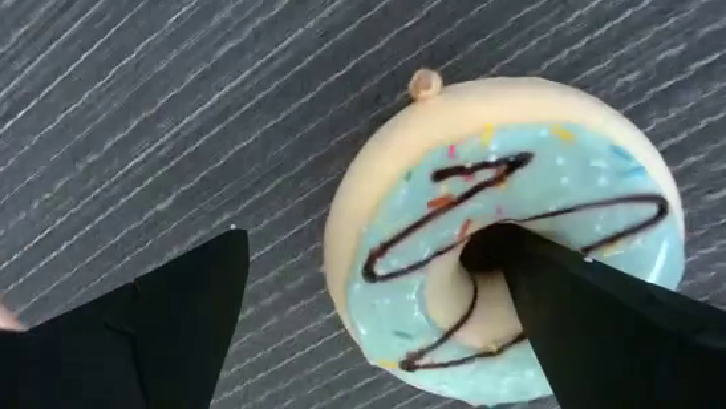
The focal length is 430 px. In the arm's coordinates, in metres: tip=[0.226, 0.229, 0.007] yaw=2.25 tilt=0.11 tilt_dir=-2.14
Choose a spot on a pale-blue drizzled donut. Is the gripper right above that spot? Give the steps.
Pale-blue drizzled donut: pixel (414, 225)
Spot straight below the gripper: (380, 250)
Offset right in the image ≈ 0.006 m
Offset up in the image ≈ 0.012 m
Image right, in the arm's axes = (cos(yaw), sin(yaw)) = (cos(2.25), sin(2.25)) = (-0.628, 0.778)
Image up, in the arm's axes = (-sin(yaw), cos(yaw)) = (-0.778, -0.628)
Move = offset right × image right + offset up × image up = 0.006 × (-0.628, 0.778) + 0.012 × (-0.778, -0.628) = (-0.013, -0.003) m
Goal = tip + move = (0.226, 0.229) + (-0.013, -0.003) = (0.213, 0.226) m
Length of the move = √((-0.013)² + (-0.003)²) = 0.013 m
Lined up (within 0.02 m)? 0.013 < 0.02, so yes
